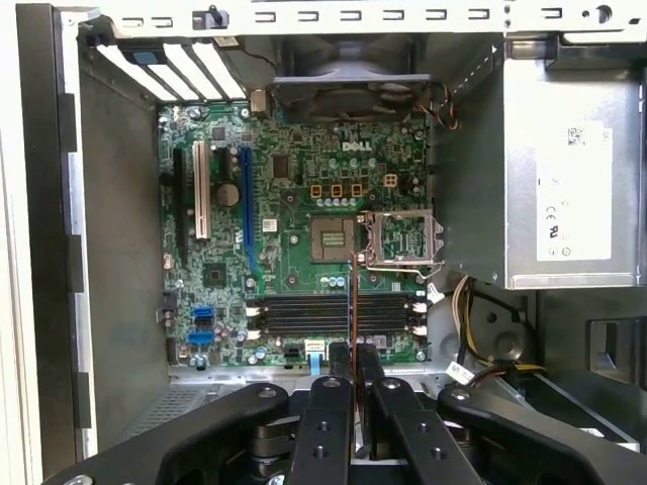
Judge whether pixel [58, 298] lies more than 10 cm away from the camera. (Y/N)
Y
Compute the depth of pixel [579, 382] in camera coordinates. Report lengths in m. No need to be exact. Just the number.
0.30
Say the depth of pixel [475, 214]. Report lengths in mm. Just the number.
270
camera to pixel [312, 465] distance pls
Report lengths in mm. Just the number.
75
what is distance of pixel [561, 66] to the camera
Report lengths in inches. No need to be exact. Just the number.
9
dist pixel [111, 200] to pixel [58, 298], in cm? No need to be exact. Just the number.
10
